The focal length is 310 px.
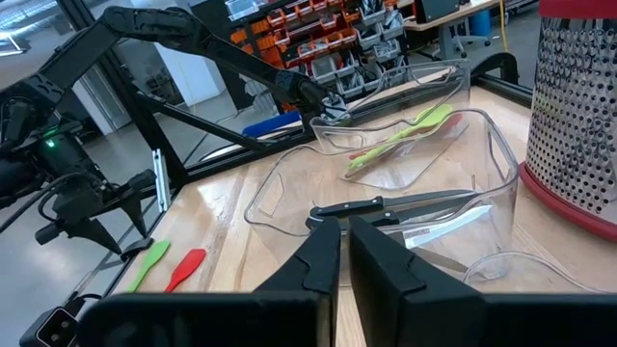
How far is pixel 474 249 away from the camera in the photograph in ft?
1.02

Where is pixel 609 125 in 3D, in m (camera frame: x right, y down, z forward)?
(0.236, -0.038, 0.242)

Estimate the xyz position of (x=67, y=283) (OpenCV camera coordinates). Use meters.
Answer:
(-1.802, 0.816, 2.295)

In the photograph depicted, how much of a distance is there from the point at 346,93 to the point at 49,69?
1.98 metres

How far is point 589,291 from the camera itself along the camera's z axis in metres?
0.25

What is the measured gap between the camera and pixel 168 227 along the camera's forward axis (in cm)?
61.2

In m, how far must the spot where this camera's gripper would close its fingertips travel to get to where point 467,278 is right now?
0.24

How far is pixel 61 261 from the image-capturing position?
2663 millimetres

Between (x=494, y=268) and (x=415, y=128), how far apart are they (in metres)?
0.29

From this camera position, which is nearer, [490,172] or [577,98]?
[577,98]

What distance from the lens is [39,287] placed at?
2.40 m

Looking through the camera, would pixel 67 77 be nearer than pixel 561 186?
No

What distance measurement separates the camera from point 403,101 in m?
0.68

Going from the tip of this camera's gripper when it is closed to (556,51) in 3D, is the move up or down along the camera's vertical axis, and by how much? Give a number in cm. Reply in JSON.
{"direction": "up", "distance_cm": 12.5}

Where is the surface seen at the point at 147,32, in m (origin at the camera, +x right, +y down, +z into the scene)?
(-0.263, -0.232, 0.501)

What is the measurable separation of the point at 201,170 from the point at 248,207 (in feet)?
1.04

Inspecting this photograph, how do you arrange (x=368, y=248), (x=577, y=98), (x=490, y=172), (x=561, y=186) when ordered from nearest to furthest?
(x=368, y=248)
(x=577, y=98)
(x=561, y=186)
(x=490, y=172)

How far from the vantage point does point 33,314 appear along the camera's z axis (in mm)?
2104

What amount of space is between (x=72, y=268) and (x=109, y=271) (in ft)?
1.68

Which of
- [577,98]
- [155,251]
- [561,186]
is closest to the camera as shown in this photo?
[577,98]

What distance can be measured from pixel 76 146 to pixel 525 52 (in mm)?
3590

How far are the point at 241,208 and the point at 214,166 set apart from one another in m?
0.24

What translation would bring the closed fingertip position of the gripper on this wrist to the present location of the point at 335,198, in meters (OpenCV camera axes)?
(0.030, 0.019, 0.388)

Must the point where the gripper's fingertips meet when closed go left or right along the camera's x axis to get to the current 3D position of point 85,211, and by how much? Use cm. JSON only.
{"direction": "left", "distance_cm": 33.9}

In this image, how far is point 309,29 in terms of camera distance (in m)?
2.22

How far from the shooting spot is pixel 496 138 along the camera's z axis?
31.0 centimetres

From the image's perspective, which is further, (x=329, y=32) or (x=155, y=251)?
(x=329, y=32)
